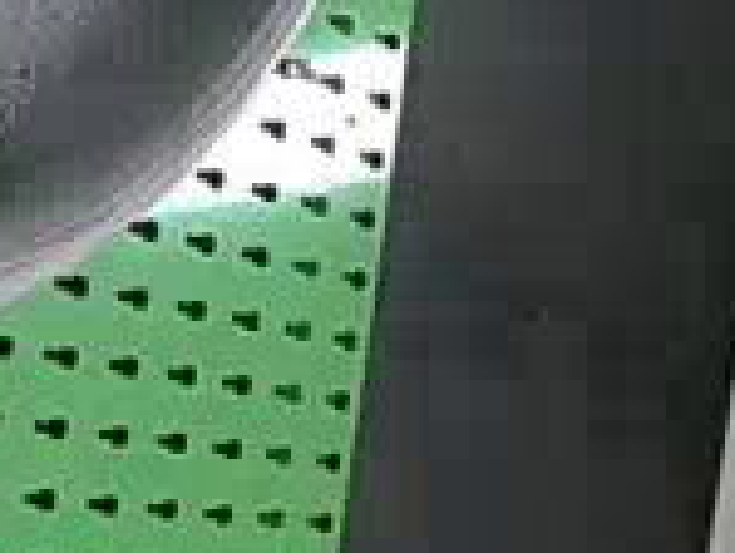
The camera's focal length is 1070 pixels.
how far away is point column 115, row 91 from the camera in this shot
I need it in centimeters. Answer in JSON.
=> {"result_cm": 17.7}
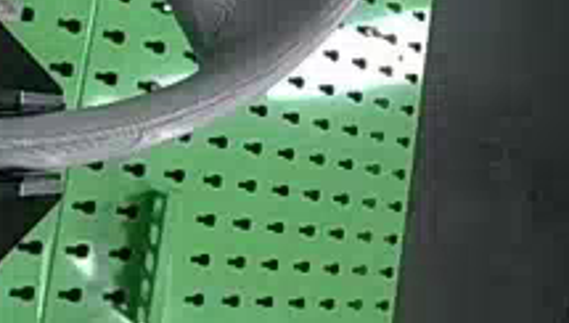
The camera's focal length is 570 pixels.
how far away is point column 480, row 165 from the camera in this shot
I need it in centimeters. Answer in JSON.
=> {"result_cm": 104.3}
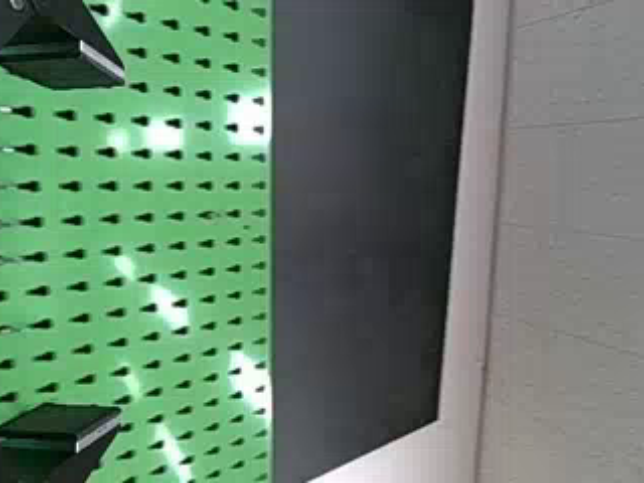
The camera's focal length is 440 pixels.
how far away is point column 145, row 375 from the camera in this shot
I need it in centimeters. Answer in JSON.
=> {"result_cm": 72.1}
